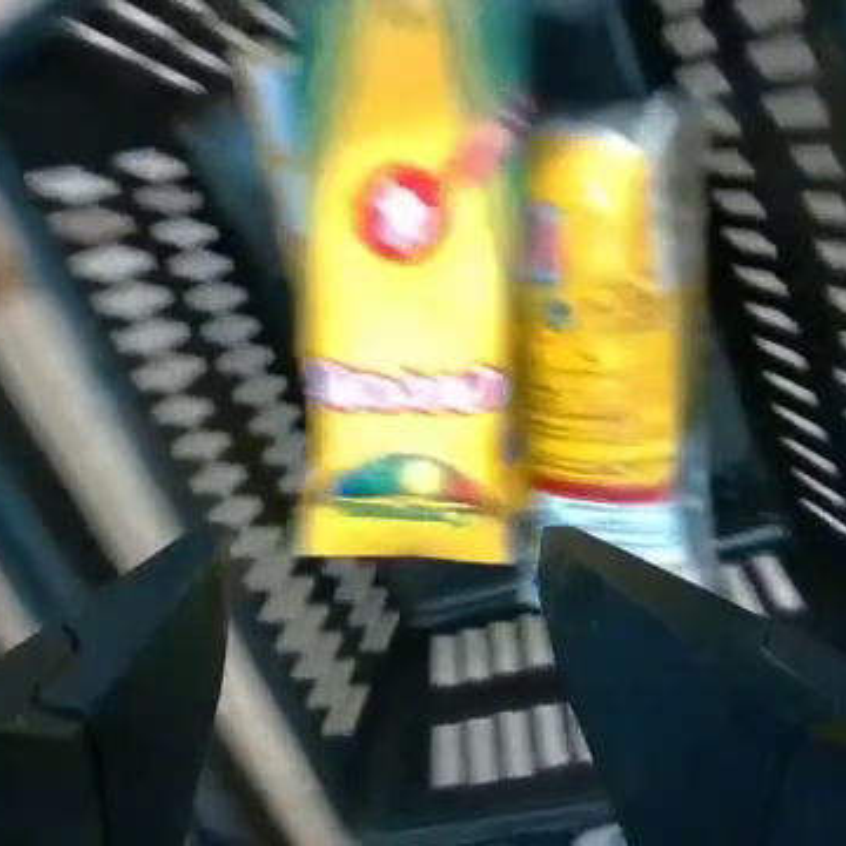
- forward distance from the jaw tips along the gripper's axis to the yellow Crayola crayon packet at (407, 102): 3.1 cm
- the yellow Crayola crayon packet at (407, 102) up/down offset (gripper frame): up 6.3 cm
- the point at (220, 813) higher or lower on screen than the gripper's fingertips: lower
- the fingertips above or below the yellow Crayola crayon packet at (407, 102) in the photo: below
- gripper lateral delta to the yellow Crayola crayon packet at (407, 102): right 0.5 cm
